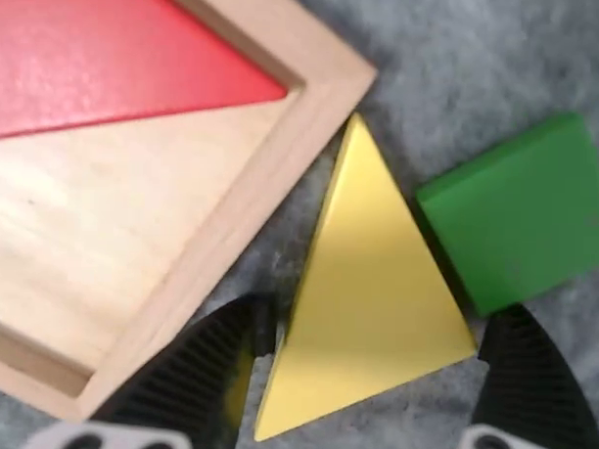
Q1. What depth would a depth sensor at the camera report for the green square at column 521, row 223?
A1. Somewhere near 4.0 inches.

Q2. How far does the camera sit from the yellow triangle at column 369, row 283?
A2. 4.3 inches.

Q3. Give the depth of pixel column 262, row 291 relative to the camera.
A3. Maybe 4.7 inches.

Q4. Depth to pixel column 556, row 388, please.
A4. It's roughly 3.4 inches from the lens.

